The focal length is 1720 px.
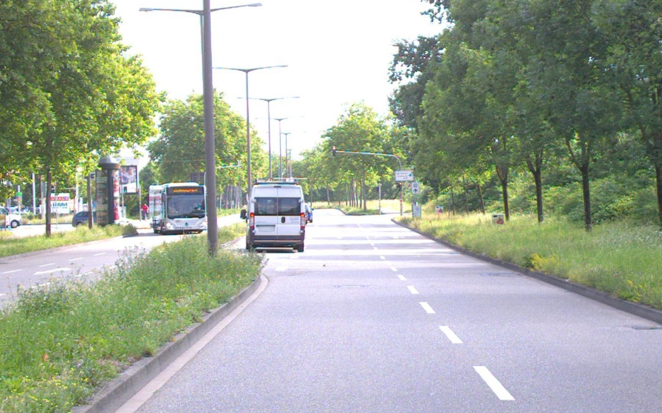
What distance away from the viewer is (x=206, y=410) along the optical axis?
13.0 metres

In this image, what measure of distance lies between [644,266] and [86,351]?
18.4 meters

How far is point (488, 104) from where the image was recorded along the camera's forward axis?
75658 millimetres

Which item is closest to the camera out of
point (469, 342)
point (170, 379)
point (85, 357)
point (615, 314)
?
point (85, 357)

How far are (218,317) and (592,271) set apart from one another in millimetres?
13707

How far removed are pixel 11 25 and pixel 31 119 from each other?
1580cm

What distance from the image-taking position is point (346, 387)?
1462 centimetres

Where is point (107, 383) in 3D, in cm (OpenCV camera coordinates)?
(-161, 127, 1246)

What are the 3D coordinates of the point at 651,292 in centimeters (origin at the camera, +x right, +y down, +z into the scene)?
(491, 131, 2620)

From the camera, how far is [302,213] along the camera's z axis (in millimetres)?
62945

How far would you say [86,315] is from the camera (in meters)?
17.2

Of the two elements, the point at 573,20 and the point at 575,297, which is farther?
the point at 573,20

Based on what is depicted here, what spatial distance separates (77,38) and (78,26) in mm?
414

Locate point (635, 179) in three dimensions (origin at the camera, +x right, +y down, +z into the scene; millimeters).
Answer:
(12290, -1107, 69330)

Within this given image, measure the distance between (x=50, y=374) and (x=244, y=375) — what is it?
3.15 meters

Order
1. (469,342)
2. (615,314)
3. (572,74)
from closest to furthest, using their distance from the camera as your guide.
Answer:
(469,342) → (615,314) → (572,74)

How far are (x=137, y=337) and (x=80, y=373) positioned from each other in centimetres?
269

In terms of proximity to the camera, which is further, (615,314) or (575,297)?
(575,297)

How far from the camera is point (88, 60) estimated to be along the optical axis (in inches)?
2417

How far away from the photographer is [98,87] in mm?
71325

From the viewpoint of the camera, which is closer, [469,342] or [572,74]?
[469,342]

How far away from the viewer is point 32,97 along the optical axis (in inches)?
2761

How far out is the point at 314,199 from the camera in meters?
63.0
